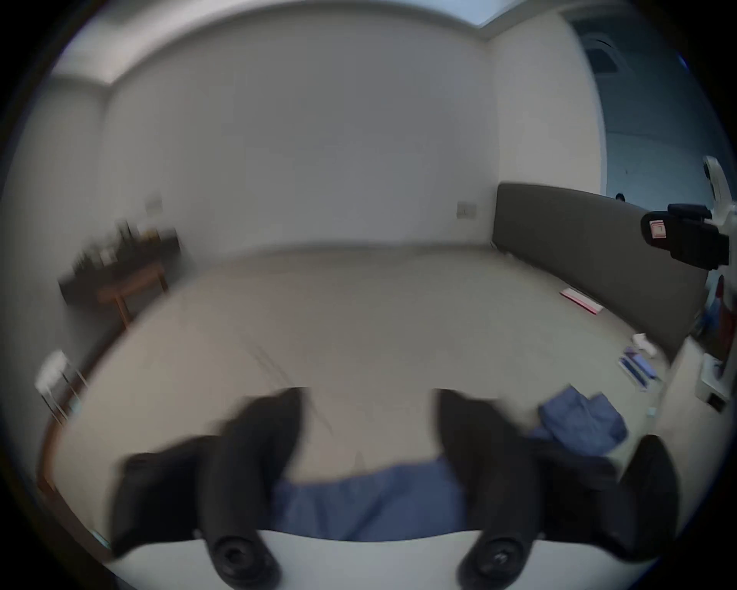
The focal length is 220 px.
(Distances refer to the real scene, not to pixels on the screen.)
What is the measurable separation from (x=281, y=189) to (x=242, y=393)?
1152 mm

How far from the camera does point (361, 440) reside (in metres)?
0.281

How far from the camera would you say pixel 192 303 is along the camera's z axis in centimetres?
64.5

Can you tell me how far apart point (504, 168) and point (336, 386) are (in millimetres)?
1759

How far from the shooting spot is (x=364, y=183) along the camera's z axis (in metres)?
1.200

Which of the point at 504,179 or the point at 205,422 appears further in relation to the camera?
the point at 504,179

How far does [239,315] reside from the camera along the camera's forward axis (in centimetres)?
58.7

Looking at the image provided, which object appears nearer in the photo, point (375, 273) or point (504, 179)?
point (375, 273)

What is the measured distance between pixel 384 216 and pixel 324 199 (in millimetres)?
385

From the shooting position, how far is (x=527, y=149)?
3.176 ft

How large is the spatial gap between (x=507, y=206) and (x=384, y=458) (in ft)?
5.305

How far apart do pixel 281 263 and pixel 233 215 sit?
0.528m

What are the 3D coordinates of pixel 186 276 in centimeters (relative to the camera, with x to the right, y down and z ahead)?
(-129.0, -13.9, 118.8)

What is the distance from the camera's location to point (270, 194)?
1.115 m

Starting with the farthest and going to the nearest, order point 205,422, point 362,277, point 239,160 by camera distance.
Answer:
1. point 239,160
2. point 362,277
3. point 205,422

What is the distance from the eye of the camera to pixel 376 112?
1.007 m

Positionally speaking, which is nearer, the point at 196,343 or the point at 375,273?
the point at 196,343

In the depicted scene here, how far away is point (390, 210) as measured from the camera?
4.281ft

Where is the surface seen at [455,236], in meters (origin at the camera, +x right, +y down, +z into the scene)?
(0.623, -0.430, 1.473)

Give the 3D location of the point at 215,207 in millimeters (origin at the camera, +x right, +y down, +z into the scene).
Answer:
(-947, -548, 1060)

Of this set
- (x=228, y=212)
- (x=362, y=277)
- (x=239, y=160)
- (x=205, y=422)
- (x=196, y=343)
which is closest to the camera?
(x=205, y=422)

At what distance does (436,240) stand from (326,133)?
100.7cm

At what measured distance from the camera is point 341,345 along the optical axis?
48.6 centimetres
